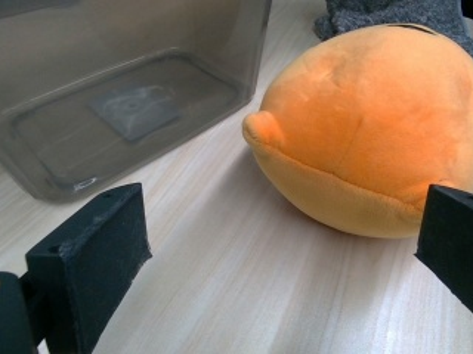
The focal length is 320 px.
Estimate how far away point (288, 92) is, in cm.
16.7
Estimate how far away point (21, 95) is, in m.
0.150
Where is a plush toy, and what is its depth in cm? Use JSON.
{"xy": [376, 124], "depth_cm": 14.2}
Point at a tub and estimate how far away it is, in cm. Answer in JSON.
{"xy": [104, 81], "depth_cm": 17.2}
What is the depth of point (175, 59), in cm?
19.6
